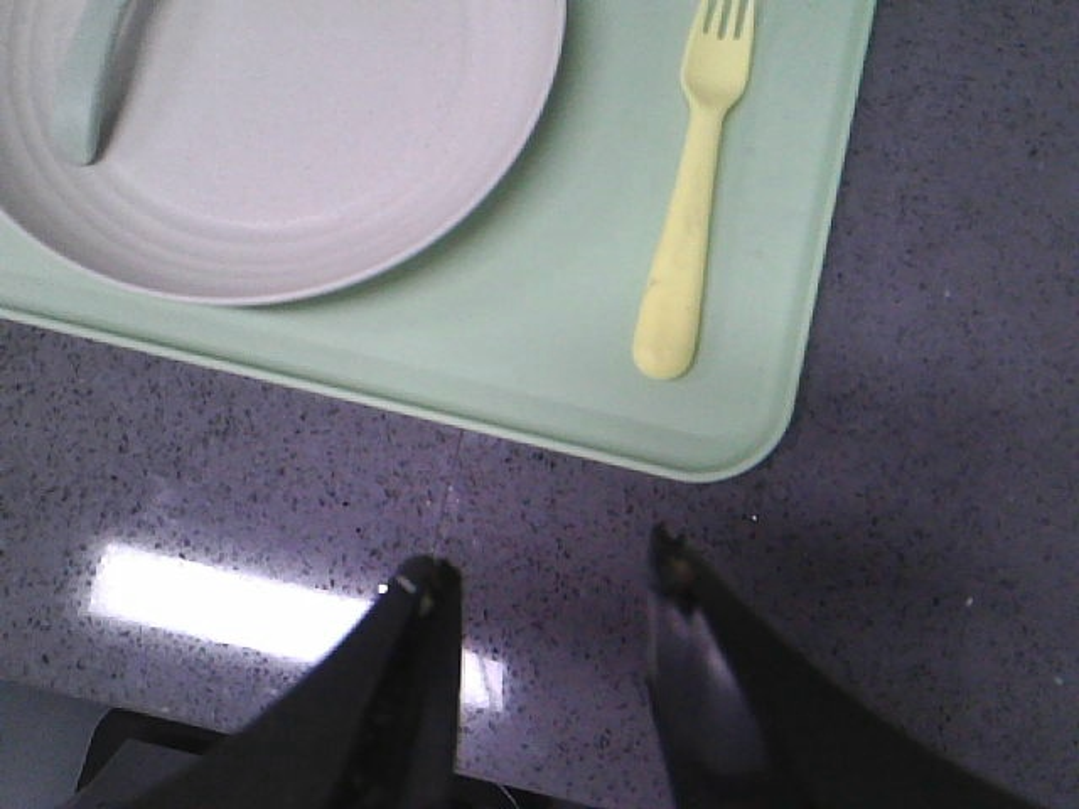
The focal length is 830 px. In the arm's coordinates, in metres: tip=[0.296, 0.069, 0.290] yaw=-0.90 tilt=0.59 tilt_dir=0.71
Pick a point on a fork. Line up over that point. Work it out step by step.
Fork: at (693, 203)
Going straight down, the gripper lands at: (567, 592)
Error right in the image ≈ 0.051 m
Error up in the image ≈ 0.140 m
Image right, in the arm's axes = (cos(yaw), sin(yaw)) = (cos(-0.90), sin(-0.90)) = (0.622, -0.783)
Image up, in the arm's axes = (-sin(yaw), cos(yaw)) = (0.783, 0.622)
Move = error right × image right + error up × image up = 0.051 × (0.622, -0.783) + 0.140 × (0.783, 0.622) = (0.141, 0.047) m
Target = tip + move = (0.296, 0.069) + (0.141, 0.047) = (0.437, 0.116) m
Distance to move = √(0.141² + 0.047²) = 0.149 m
Lined up before the move (within 0.02 m)? 0.149 ≥ 0.02, so no
